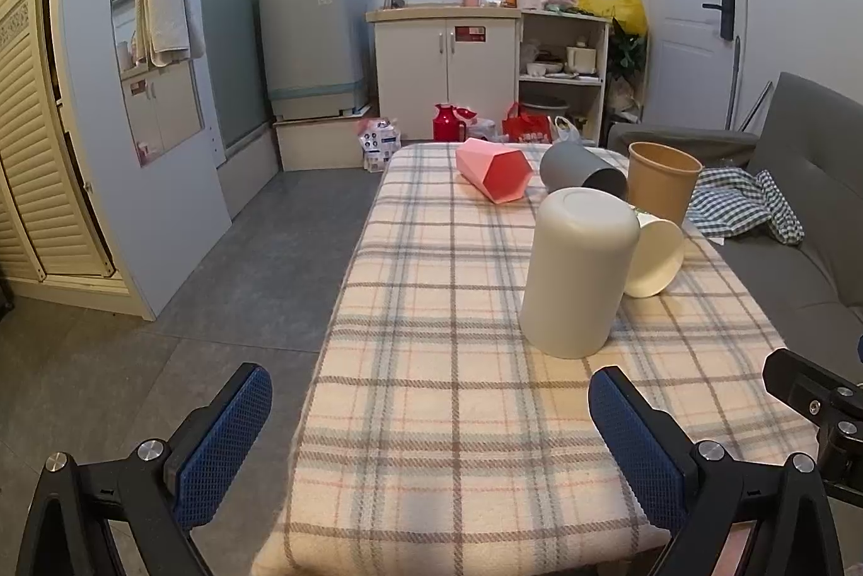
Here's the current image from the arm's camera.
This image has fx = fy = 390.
- Which side of the brown paper cup at column 662, row 174 is the pink hexagonal cup at column 500, row 171 on in the image, left or right?
Options: left | right
- left
- Consider the pink hexagonal cup at column 500, row 171. Is the white paper cup at column 658, row 257 to its right or its left in the image?
Options: left | right
- right
- The pink hexagonal cup at column 500, row 171 is staying where it is; to get the white paper cup at column 658, row 257 there, must it go farther from the camera or closer to it?
Options: closer | farther
- farther
- Based on the image, is the pink hexagonal cup at column 500, row 171 less than 0.15 metres across?
Options: No | Yes
- Yes
